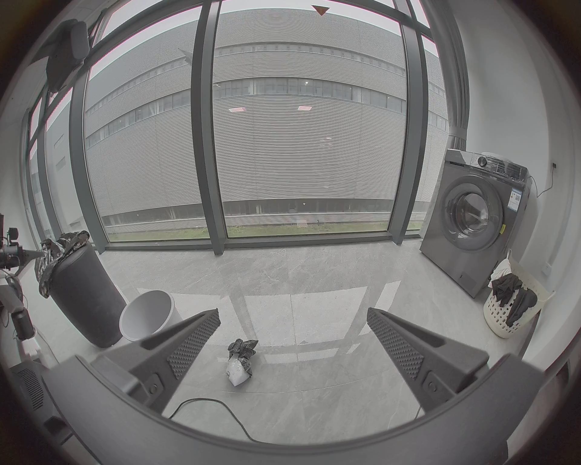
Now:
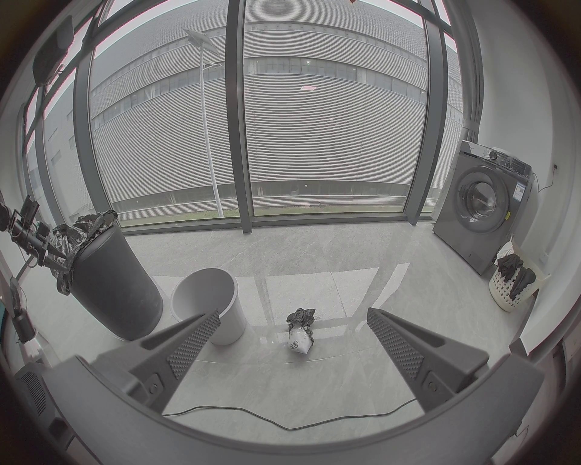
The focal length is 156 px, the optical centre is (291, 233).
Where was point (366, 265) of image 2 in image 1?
[334, 293]
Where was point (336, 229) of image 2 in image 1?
[309, 251]
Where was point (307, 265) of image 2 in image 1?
[267, 291]
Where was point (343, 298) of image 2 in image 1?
[297, 330]
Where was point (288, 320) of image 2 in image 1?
[229, 348]
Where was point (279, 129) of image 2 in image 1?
[246, 151]
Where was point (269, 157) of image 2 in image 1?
[238, 180]
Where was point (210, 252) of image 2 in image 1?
[180, 272]
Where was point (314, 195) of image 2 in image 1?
[286, 216]
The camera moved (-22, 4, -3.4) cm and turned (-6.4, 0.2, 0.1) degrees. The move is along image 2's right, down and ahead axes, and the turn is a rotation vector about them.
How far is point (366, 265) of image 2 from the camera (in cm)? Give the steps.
Match in image 1: (334, 293)
Lens distortion: too large to triangulate
Depth ≈ 85.9 cm
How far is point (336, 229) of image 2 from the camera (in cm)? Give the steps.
Match in image 1: (309, 251)
Lens distortion: small
Corrected for the turn = (309, 251) rotated by (6.4, -0.2, -0.1) degrees = (308, 233)
Disparity in x = 308 - 336 = -28 px
Pixels from centre = 308 - 291 = 17 px
Depth = (focal length * move right - pixels from centre * move ahead) / disparity = (156 * (-22) - 17 * (-3.4)) / (-28) = (-3432 - (-57.8)) / (-28) = -3374.2 / (-28) = 120.5 cm
